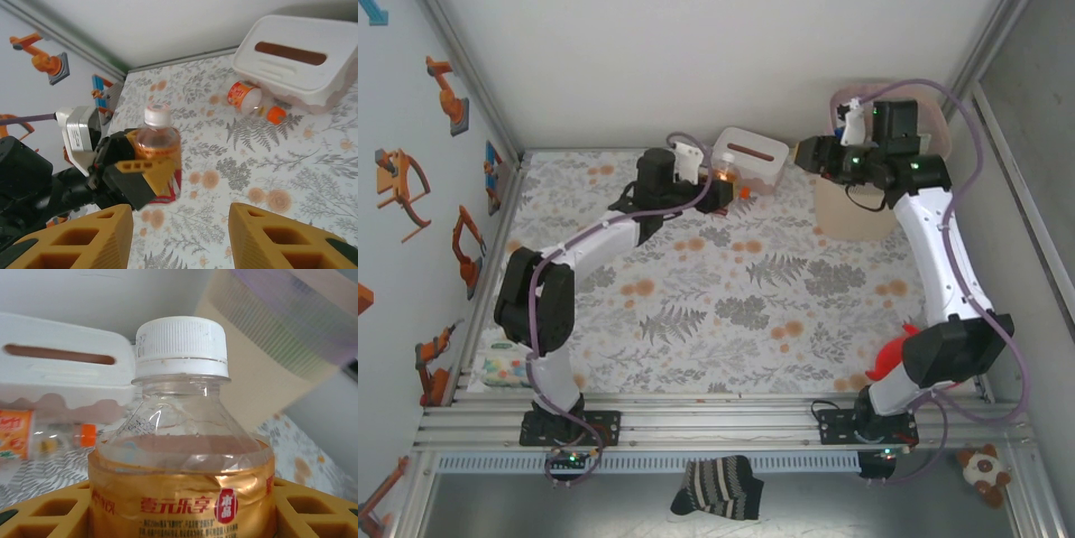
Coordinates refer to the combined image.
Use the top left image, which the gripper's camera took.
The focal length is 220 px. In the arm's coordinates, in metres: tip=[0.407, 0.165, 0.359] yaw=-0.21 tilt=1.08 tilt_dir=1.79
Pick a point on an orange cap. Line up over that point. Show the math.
Orange cap: at (276, 115)
Where the gripper would land: (318, 236)
Gap right in the picture ≈ -0.010 m
Gap up in the picture ≈ 0.197 m
Picture right, in the arm's axes = (cos(yaw), sin(yaw)) = (cos(-0.21), sin(-0.21)) = (0.978, -0.208)
Picture up, in the arm's axes = (-sin(yaw), cos(yaw)) = (0.208, 0.978)
Move = gap right · picture right + gap up · picture up = -0.010 · (0.978, -0.208) + 0.197 · (0.208, 0.978) = (0.031, 0.195) m
Goal = tip + move = (0.407, 0.165) + (0.031, 0.195) = (0.438, 0.360) m
Distance to move = √(0.031² + 0.195²) = 0.197 m
Already lined up (within 0.02 m)? 0.197 ≥ 0.02, so no
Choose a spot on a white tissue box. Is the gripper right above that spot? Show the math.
White tissue box: at (291, 62)
Where the gripper would land: (318, 236)
Gap right in the picture ≈ 0.040 m, after correcting for the viewing angle (in raw pixels, the point is left of the landing spot)
Gap up in the picture ≈ 0.259 m
Picture right, in the arm's axes = (cos(yaw), sin(yaw)) = (cos(-0.21), sin(-0.21)) = (0.978, -0.208)
Picture up, in the arm's axes = (-sin(yaw), cos(yaw)) = (0.208, 0.978)
Move = gap right · picture right + gap up · picture up = 0.040 · (0.978, -0.208) + 0.259 · (0.208, 0.978) = (0.093, 0.245) m
Goal = tip + move = (0.407, 0.165) + (0.093, 0.245) = (0.500, 0.410) m
Distance to move = √(0.093² + 0.245²) = 0.262 m
Lined up (within 0.02 m)? 0.262 ≥ 0.02, so no
